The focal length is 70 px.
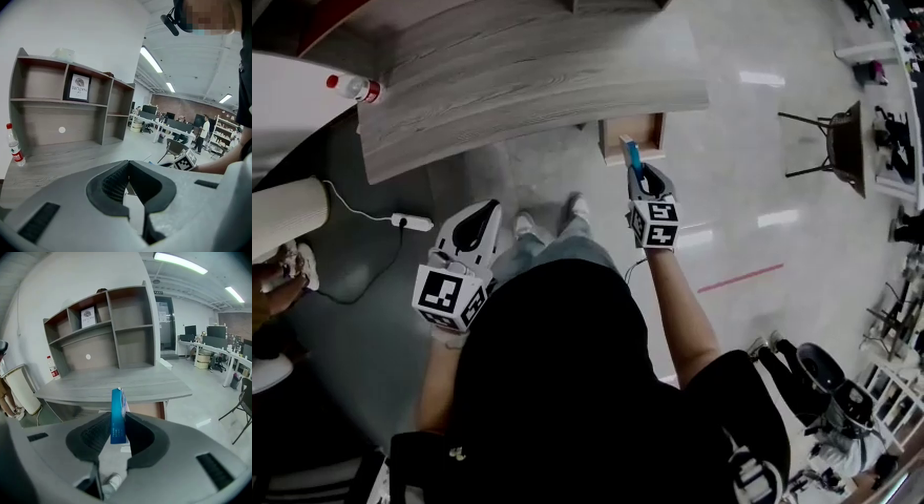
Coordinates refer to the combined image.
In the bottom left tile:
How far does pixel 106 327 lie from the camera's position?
19.67 inches

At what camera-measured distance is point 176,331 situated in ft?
8.635

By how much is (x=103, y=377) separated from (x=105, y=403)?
0.224 meters

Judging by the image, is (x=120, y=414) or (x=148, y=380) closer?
(x=120, y=414)

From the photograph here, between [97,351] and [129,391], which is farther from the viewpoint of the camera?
[97,351]

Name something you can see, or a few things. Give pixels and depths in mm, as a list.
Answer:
- thin flat blue packet (117, 416): 106 mm

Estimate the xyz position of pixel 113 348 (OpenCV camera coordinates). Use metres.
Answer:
(-0.107, -0.253, 0.593)

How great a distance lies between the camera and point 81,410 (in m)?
0.727

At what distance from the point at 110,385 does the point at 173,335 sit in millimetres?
3809

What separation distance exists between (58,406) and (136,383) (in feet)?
2.352

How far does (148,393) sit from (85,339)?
64.8 centimetres

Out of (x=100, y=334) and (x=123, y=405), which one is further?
(x=100, y=334)

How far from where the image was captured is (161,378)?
365 mm

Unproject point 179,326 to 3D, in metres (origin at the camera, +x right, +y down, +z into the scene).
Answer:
(2.341, -2.209, 2.489)

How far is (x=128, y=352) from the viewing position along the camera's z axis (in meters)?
0.607

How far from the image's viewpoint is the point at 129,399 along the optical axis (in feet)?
0.864

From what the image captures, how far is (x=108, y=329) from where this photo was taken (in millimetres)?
510

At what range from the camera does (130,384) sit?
1.142ft
